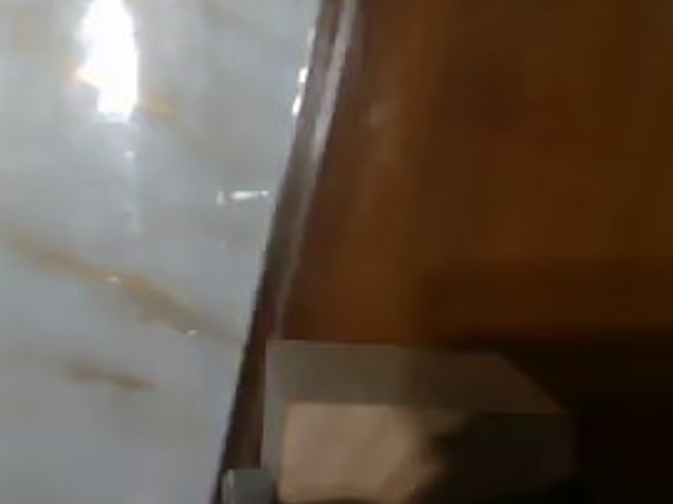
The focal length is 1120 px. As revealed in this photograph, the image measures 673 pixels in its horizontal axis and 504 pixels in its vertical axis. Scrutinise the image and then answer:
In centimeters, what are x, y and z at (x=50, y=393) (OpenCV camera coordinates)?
(-13.5, 6.7, 52.4)

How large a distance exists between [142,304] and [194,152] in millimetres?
76

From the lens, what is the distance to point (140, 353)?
20.76 inches

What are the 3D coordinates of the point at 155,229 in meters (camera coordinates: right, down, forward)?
(-0.086, -0.011, 0.525)

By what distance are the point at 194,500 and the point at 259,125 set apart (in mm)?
180

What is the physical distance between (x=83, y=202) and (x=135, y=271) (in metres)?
0.041

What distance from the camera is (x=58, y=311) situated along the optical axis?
1.712 feet

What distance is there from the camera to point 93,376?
0.525m

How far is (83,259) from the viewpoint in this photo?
0.522 m

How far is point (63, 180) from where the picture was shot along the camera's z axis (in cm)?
51.9

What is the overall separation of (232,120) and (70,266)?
103 mm

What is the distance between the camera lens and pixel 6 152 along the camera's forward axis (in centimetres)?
51.6

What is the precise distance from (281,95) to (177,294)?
106mm

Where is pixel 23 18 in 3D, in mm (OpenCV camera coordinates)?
(-147, -110, 513)

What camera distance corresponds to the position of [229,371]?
1.742 ft

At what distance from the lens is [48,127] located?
1.697 feet

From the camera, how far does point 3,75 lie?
1.685 ft

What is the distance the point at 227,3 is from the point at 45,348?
18.4 cm
